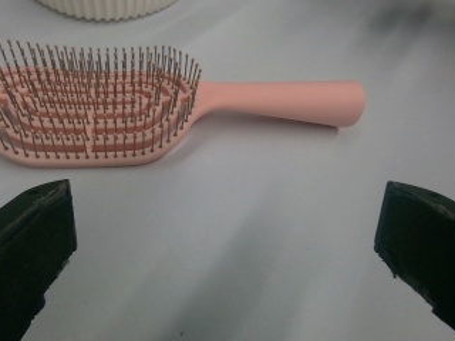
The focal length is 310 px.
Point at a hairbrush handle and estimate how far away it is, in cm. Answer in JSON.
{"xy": [326, 103], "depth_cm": 19.0}
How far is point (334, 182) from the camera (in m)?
0.19
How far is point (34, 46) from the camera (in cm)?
21.6
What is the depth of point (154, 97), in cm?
18.5
